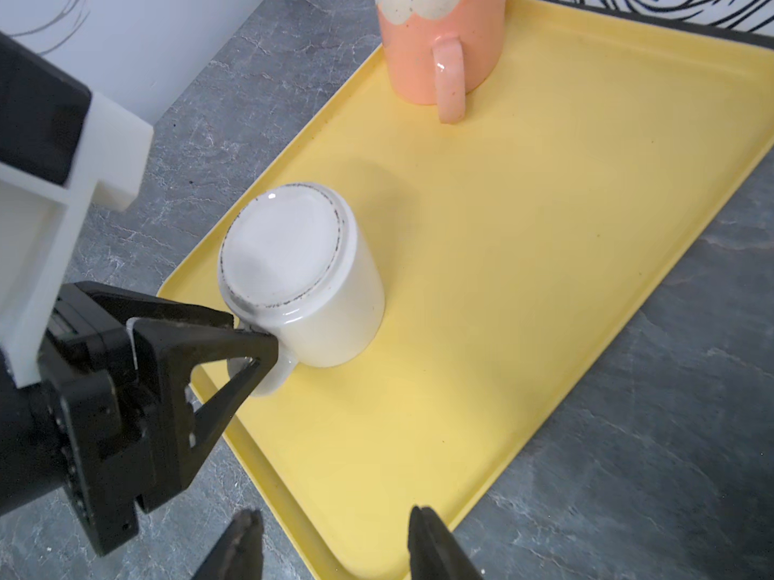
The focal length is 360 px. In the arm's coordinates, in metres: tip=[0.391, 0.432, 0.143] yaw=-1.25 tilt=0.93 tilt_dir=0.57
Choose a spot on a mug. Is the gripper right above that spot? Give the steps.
Mug: pixel (441, 36)
Where the gripper would land: (402, 508)
Gap right in the image ≈ 0.059 m
Gap up in the image ≈ 0.268 m
Image right, in the arm's axes = (cos(yaw), sin(yaw)) = (cos(-1.25), sin(-1.25)) = (0.315, -0.949)
Image up, in the arm's axes = (-sin(yaw), cos(yaw)) = (0.949, 0.315)
Move = gap right × image right + gap up × image up = 0.059 × (0.315, -0.949) + 0.268 × (0.949, 0.315) = (0.273, 0.028) m
Goal = tip + move = (0.391, 0.432) + (0.273, 0.028) = (0.664, 0.460) m
Length of the move = √(0.273² + 0.028²) = 0.274 m
Lined up (within 0.02 m)? 0.274 ≥ 0.02, so no
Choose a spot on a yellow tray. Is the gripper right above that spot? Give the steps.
Yellow tray: pixel (530, 216)
Where the gripper would land: (402, 508)
Gap right in the image ≈ 0.098 m
Gap up in the image ≈ 0.159 m
Image right, in the arm's axes = (cos(yaw), sin(yaw)) = (cos(-1.25), sin(-1.25)) = (0.315, -0.949)
Image up, in the arm's axes = (-sin(yaw), cos(yaw)) = (0.949, 0.315)
Move = gap right × image right + gap up × image up = 0.098 × (0.315, -0.949) + 0.159 × (0.949, 0.315) = (0.182, -0.043) m
Goal = tip + move = (0.391, 0.432) + (0.182, -0.043) = (0.573, 0.389) m
Length of the move = √(0.182² + (-0.043)²) = 0.187 m
Lined up (within 0.02 m)? 0.187 ≥ 0.02, so no
